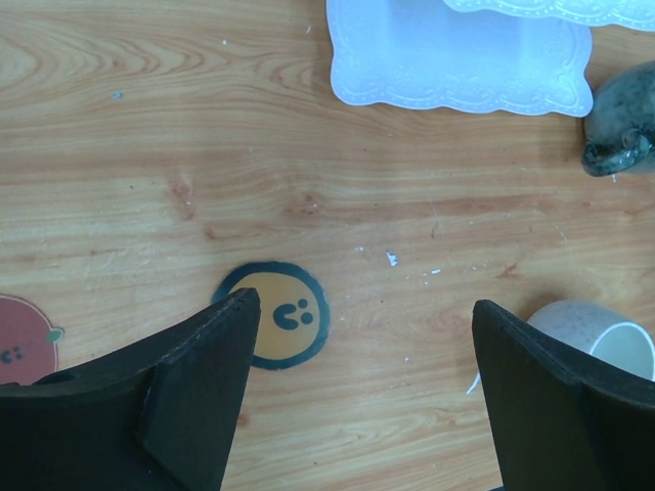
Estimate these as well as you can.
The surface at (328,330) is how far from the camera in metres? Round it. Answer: 0.35
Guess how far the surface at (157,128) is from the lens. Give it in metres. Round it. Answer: 0.32
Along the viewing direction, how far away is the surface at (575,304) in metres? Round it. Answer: 0.36
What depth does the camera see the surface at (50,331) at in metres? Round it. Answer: 0.31
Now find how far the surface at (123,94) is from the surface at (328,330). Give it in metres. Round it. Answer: 0.22
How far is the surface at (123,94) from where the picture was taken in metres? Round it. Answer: 0.31
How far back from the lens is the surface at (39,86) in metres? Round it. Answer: 0.30
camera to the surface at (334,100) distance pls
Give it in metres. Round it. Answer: 0.35
